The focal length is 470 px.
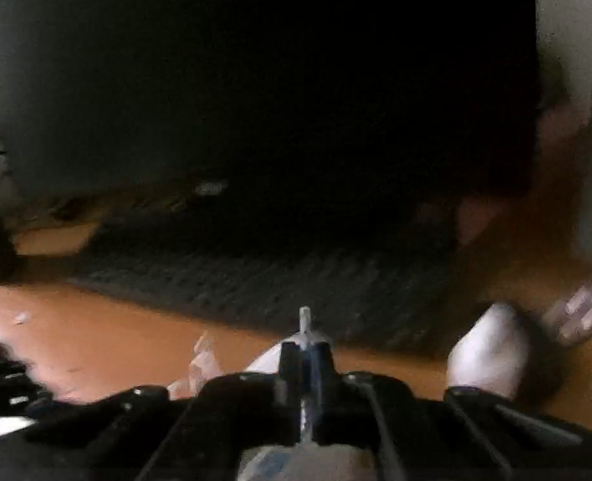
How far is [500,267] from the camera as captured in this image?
442 millimetres

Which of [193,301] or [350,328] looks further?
[193,301]

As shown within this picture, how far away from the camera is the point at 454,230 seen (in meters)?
0.465

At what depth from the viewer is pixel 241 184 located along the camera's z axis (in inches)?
16.16

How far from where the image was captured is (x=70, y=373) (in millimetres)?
435

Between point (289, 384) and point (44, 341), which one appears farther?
point (44, 341)

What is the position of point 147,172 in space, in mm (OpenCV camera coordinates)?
(-141, -64, 436)

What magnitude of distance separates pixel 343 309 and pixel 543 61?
368 millimetres

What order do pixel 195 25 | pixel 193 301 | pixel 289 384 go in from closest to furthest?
1. pixel 289 384
2. pixel 195 25
3. pixel 193 301

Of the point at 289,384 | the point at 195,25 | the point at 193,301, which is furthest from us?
the point at 193,301

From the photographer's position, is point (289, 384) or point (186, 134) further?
point (186, 134)

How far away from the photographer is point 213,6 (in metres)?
0.338

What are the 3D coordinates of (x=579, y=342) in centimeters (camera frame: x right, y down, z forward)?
(24.4, 8.9, 35.5)

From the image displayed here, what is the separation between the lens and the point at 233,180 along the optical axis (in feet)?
1.348

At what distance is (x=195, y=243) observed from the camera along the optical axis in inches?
20.36

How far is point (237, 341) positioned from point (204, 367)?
4.0cm

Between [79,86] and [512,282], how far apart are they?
0.456 metres

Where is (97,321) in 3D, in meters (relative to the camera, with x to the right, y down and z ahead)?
(-0.216, 0.088, 0.486)

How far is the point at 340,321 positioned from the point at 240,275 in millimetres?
117

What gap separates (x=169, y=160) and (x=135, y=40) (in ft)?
0.374

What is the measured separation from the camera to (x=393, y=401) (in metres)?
0.093

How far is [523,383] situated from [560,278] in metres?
0.146

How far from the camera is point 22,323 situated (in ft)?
1.655
